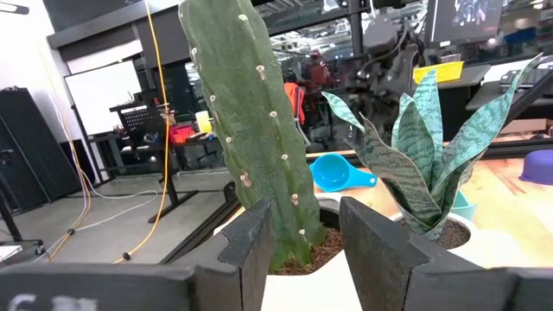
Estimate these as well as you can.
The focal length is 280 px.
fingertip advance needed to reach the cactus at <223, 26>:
98 millimetres.
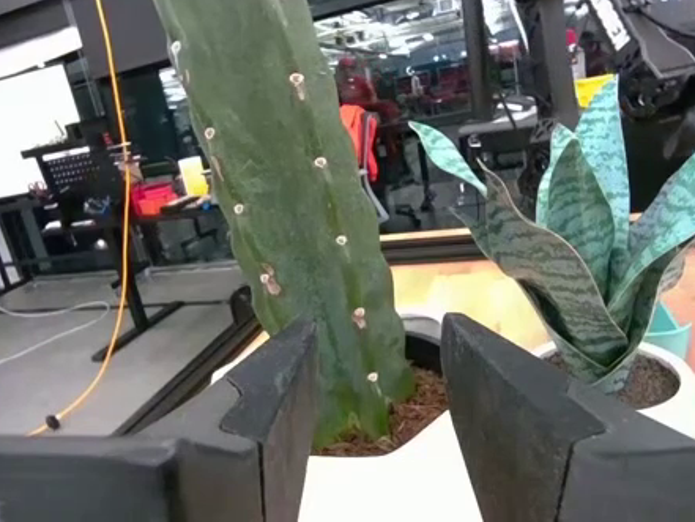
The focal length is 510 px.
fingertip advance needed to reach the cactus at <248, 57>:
96 millimetres.
